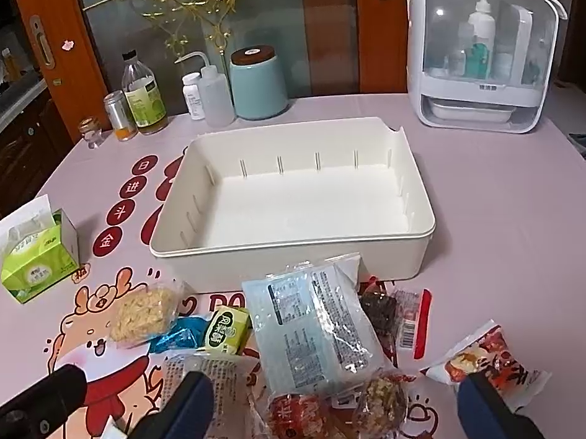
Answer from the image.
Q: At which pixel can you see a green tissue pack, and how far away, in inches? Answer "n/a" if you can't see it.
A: column 37, row 257, 16.9in
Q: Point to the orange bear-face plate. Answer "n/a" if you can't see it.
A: n/a
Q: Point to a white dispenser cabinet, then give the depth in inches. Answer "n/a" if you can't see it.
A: column 480, row 59, 21.6in
